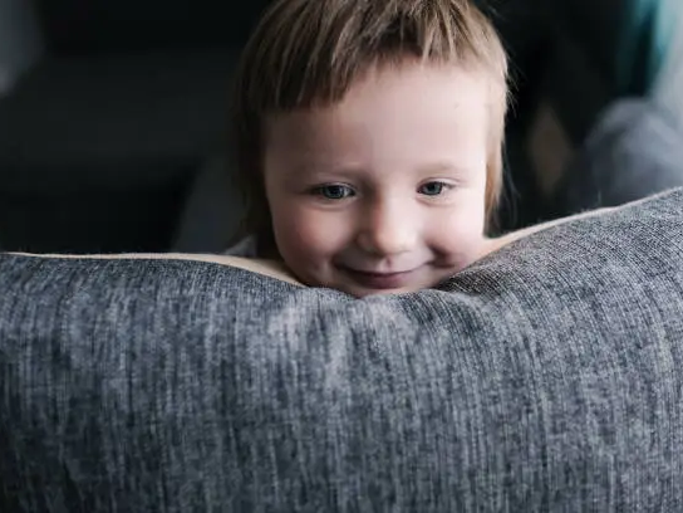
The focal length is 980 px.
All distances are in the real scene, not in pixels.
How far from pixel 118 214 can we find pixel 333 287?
840 mm

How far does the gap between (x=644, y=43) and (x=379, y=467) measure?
0.89 meters

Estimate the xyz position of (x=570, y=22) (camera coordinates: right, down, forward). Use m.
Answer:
(0.33, -0.34, 1.42)

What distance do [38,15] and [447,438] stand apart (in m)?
1.48

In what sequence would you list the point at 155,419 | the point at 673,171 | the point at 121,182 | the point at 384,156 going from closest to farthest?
the point at 155,419 → the point at 384,156 → the point at 673,171 → the point at 121,182

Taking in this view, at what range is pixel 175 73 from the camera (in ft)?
5.53

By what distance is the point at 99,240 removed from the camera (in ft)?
4.97

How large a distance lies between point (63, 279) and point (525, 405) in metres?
0.25

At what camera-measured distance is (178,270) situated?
530 mm

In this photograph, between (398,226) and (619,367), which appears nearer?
(619,367)

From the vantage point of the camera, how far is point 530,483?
0.48m

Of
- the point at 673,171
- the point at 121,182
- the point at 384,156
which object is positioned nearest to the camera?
the point at 384,156

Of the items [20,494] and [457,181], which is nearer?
[20,494]

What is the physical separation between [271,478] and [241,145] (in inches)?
16.2

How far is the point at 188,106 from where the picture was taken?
1.59 metres

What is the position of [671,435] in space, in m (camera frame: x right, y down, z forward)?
(0.17, 0.09, 0.50)

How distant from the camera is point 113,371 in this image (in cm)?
47

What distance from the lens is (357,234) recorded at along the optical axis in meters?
0.69

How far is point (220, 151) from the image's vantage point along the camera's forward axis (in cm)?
145

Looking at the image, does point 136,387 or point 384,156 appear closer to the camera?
point 136,387

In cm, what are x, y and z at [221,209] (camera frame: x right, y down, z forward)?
(-15, -6, 126)

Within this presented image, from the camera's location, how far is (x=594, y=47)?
4.30 feet

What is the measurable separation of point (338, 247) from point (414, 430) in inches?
9.8
